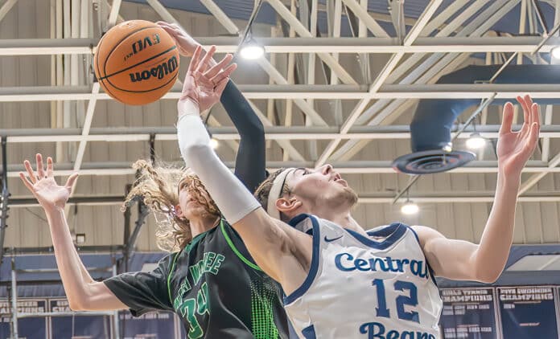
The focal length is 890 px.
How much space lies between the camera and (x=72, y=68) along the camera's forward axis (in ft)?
35.1

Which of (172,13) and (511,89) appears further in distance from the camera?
(172,13)

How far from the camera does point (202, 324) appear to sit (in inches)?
141

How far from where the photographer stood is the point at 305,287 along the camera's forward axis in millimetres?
2854

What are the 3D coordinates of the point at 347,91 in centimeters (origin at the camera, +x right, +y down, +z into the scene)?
(80, -94, 1068)

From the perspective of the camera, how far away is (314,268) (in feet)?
9.42

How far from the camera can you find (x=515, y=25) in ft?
46.5

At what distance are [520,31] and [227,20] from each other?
387 cm

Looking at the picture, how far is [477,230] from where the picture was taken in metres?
16.8

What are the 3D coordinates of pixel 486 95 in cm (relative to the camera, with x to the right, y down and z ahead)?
(255, -92, 1102)

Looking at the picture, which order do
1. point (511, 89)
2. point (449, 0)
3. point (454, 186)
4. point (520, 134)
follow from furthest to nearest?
point (454, 186) > point (449, 0) > point (511, 89) > point (520, 134)

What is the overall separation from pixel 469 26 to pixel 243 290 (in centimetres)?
797

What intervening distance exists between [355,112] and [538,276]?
715cm

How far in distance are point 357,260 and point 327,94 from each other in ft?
25.9

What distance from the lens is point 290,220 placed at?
310cm

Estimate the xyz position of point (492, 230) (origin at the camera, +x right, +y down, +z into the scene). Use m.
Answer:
(0.65, 0.19, 2.75)

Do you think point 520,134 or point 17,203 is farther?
point 17,203

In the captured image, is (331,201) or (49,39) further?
(49,39)

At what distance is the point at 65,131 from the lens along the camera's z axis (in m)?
11.7

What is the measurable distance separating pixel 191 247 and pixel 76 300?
1.83 ft

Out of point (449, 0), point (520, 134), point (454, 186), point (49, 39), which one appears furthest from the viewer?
point (454, 186)

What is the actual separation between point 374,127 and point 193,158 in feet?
31.8

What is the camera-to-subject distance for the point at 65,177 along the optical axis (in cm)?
1422
